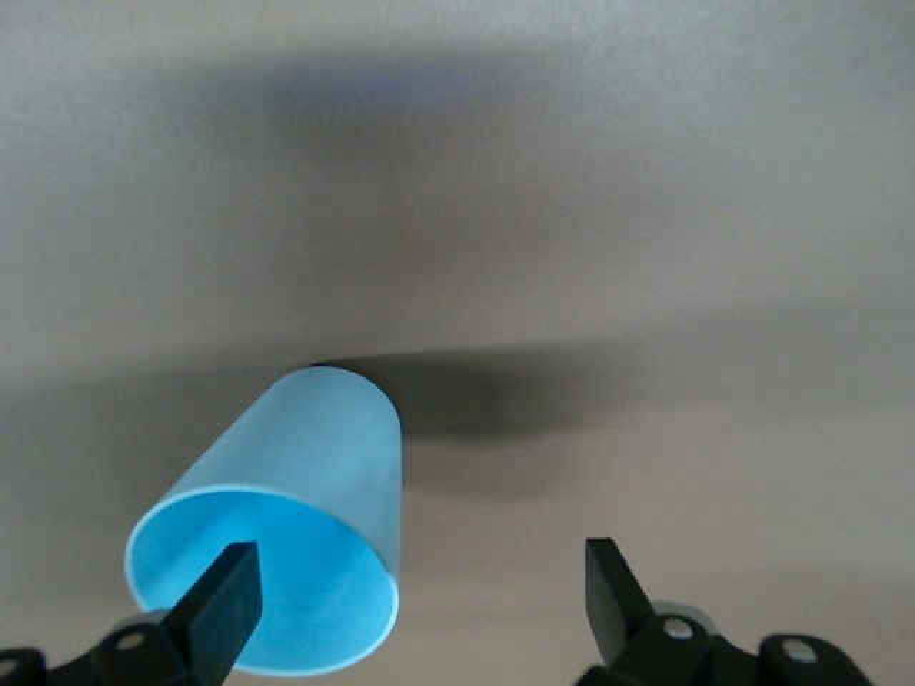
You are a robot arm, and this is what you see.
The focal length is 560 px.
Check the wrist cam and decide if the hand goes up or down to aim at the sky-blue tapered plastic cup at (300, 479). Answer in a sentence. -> As shown by the wrist cam, the gripper reaches the sky-blue tapered plastic cup in aim by moving up.
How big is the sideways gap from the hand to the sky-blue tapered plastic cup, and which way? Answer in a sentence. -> Lining my fingers up with the sky-blue tapered plastic cup takes a sideways move of 0.032m left.
